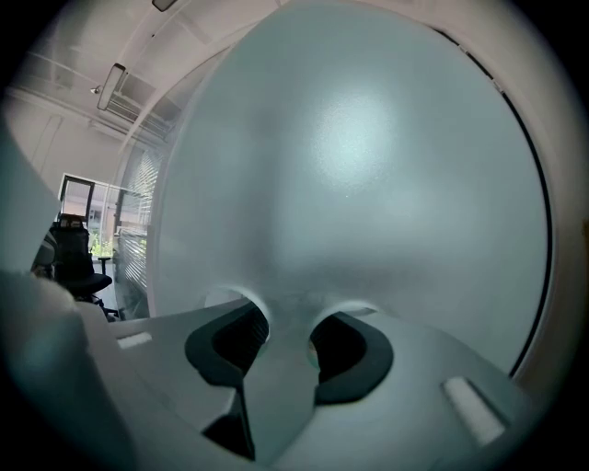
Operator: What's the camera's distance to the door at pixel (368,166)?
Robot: Close to 18.6 centimeters.
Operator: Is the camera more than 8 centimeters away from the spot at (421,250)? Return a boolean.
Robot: True
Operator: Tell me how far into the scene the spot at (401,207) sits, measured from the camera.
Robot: It's about 16.8 centimeters away.
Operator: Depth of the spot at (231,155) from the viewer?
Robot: The camera is 26.0 centimeters from the spot at (231,155).
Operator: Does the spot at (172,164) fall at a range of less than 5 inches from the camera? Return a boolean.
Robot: False
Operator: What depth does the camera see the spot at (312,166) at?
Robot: About 20.9 centimeters from the camera.
